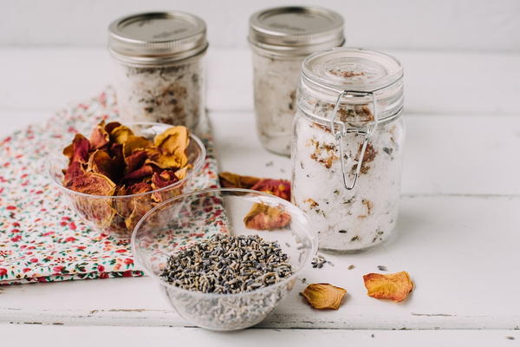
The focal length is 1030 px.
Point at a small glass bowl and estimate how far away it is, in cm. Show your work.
Position in the image: (204, 225)
Opposite edges: (132, 238), (307, 265)
Span in pixels = sqrt((307 - 132)**2 + (265 - 238)**2) = 177 px
Real span ~ 11.4 cm
Depth = focal length * real span / span in pixels = 1030 * 11.4 / 177 = 66.3 cm
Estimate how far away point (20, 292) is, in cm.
64.0
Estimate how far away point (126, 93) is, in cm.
77.6
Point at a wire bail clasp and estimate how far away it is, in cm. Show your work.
Position in the image: (355, 130)
Opposite edges: (348, 189), (356, 91)
Span in pixels = sqrt((356 - 348)**2 + (189 - 91)**2) = 98 px
Real span ~ 6.0 cm
Depth = focal length * real span / span in pixels = 1030 * 6.0 / 98 = 63.1 cm
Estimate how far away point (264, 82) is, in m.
0.787
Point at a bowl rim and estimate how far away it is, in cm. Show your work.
Position in the image: (225, 295)
Opposite edges: (132, 248), (317, 243)
Span in pixels = sqrt((317 - 132)**2 + (248 - 243)**2) = 185 px
Real span ~ 11.2 cm
Depth = focal length * real span / span in pixels = 1030 * 11.2 / 185 = 62.4 cm
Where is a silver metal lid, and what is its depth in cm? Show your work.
Position in the image: (157, 37)
Opposite edges: (108, 41), (205, 34)
Span in pixels = sqrt((205 - 108)**2 + (41 - 34)**2) = 97 px
Real span ~ 7.3 cm
Depth = focal length * real span / span in pixels = 1030 * 7.3 / 97 = 77.5 cm
